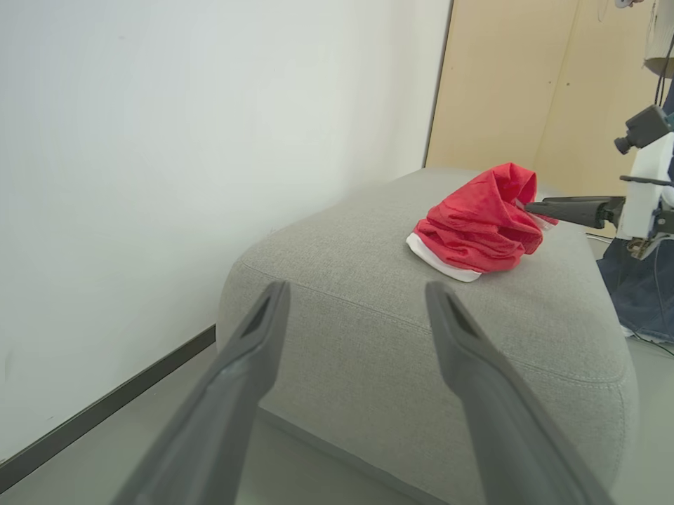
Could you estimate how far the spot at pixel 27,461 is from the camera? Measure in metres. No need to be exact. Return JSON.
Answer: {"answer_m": 0.53}
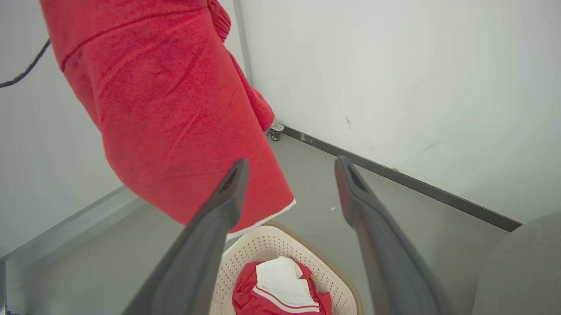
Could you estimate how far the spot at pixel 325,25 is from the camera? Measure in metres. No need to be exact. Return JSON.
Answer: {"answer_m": 0.66}
